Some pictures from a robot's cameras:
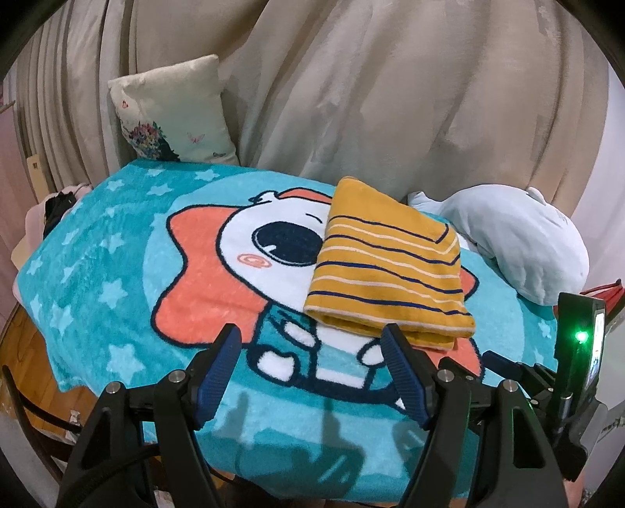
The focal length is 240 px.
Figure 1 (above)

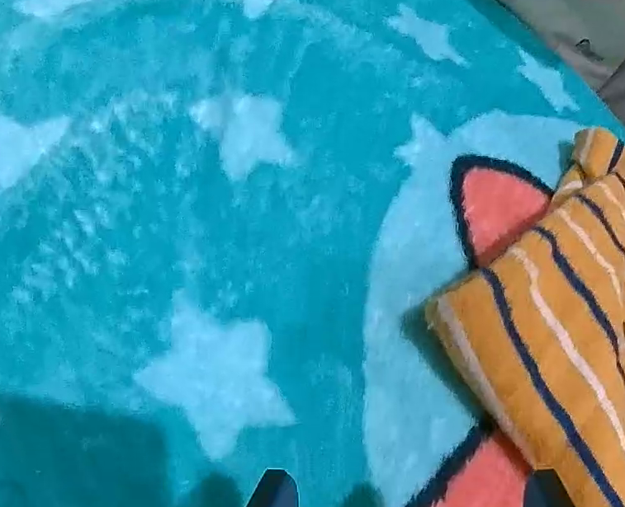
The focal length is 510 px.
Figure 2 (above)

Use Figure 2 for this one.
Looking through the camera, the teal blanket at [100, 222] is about 0.183 m away.
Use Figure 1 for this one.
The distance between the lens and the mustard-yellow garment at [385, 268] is 0.286 m.
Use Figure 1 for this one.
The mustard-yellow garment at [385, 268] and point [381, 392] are 0.147 m apart.
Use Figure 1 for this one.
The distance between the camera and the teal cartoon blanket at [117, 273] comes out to 0.270 m.
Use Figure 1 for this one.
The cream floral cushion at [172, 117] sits 0.365 m from the camera.
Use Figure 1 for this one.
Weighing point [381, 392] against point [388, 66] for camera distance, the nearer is point [381, 392].
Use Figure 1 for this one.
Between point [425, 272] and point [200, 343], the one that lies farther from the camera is point [425, 272].
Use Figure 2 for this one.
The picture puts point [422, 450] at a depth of 0.182 m.
